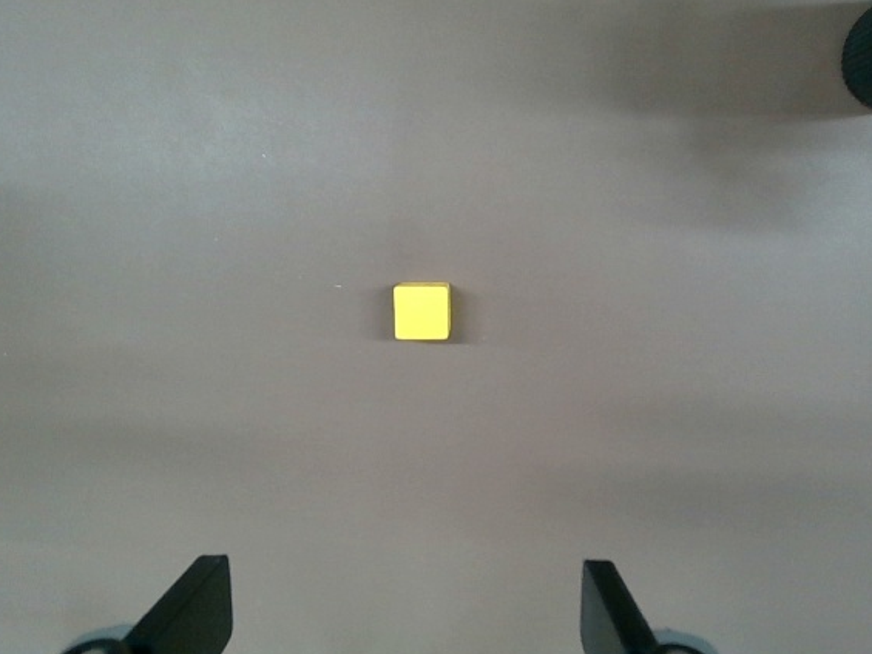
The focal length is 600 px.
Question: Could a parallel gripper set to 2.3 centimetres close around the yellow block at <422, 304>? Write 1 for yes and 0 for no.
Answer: 0

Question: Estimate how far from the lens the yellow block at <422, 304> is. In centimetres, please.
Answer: 55.0 centimetres

